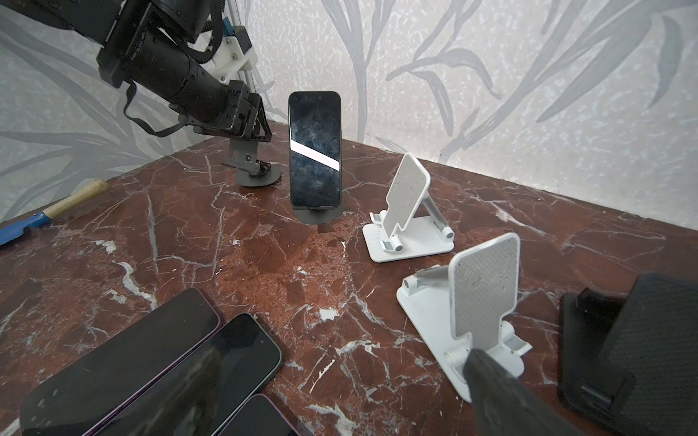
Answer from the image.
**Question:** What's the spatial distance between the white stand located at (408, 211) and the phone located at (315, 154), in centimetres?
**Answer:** 14.7 cm

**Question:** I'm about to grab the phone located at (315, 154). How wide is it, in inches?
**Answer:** 2.7 in

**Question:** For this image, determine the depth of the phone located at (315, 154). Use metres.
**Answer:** 0.336 m

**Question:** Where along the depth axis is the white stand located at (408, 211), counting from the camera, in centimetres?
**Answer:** 27.1 cm

